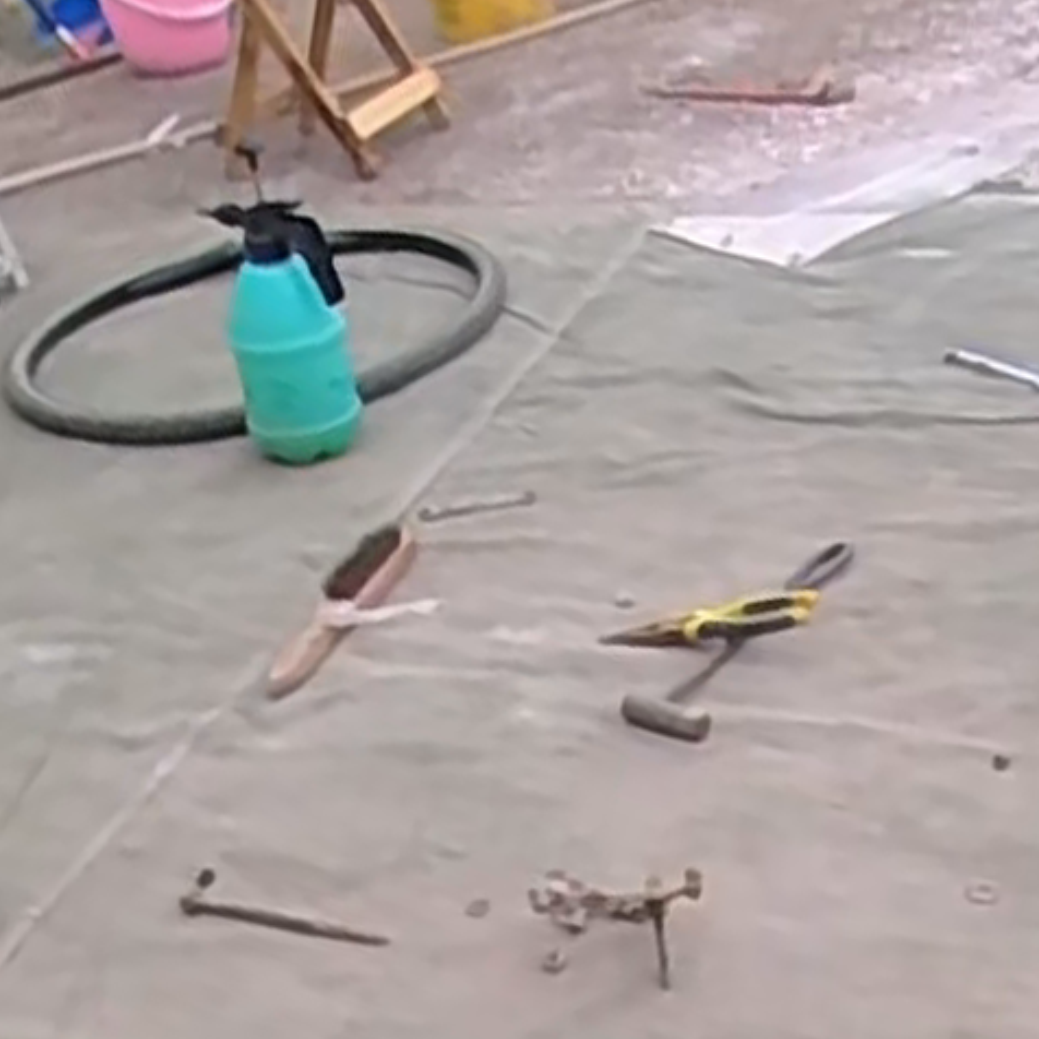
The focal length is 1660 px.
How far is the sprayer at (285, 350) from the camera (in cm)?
185.7
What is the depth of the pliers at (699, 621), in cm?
149.8
